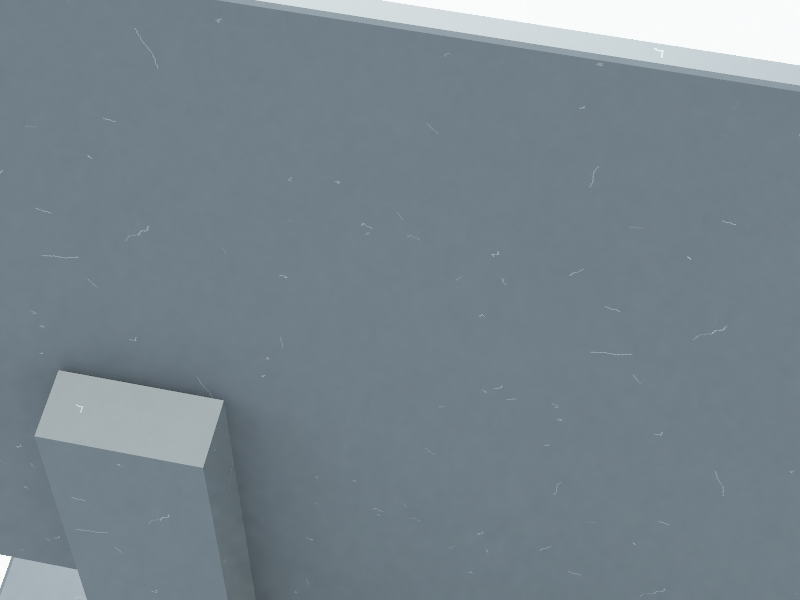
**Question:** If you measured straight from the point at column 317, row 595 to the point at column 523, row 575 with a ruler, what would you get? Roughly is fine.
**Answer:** 90 mm

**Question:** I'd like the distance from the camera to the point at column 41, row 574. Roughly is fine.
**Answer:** 899 mm

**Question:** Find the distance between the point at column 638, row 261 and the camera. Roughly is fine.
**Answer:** 527 mm

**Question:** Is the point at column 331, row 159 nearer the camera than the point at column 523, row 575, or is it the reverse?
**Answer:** The point at column 331, row 159

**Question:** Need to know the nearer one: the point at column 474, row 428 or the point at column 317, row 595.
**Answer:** The point at column 474, row 428

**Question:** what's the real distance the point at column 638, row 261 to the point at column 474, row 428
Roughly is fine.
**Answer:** 111 mm

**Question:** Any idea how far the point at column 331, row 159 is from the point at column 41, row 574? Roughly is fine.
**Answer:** 436 mm

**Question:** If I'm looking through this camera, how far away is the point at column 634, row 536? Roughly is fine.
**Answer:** 653 mm

